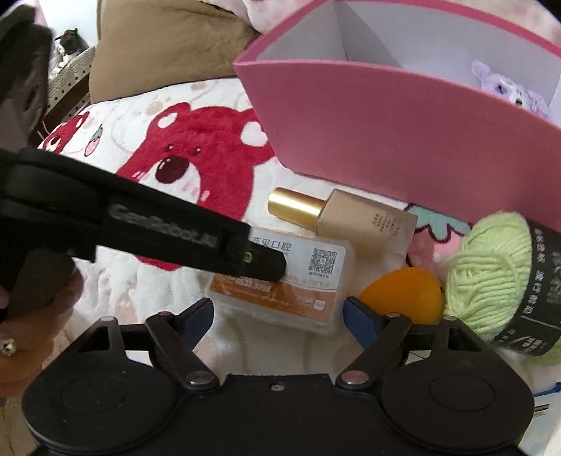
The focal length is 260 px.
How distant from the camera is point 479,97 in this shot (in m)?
0.075

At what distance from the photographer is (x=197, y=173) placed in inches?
10.06

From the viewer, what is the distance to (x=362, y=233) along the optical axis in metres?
0.159

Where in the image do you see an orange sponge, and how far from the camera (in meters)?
(403, 294), 0.132 meters

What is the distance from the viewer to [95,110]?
19.03 inches

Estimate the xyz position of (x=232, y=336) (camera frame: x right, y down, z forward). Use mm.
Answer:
(-31, 65, 174)

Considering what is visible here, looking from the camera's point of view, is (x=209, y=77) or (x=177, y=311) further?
(x=209, y=77)

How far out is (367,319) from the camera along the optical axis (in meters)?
0.101

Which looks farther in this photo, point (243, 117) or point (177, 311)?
point (243, 117)

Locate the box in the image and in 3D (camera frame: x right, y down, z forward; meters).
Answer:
(315, 273), at (0.023, 0.018, 0.151)

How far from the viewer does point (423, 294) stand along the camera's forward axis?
0.127 meters

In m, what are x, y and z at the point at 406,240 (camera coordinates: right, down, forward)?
(0.081, -0.002, 0.149)

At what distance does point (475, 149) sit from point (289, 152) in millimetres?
136

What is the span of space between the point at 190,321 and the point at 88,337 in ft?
0.151

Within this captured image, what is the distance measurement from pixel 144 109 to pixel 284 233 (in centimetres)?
39.8

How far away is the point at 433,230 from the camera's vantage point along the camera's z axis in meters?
0.169

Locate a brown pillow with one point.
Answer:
(168, 41)

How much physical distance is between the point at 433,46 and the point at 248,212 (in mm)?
281

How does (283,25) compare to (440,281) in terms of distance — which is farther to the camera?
(283,25)

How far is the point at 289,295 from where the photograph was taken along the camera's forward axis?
14.9 cm
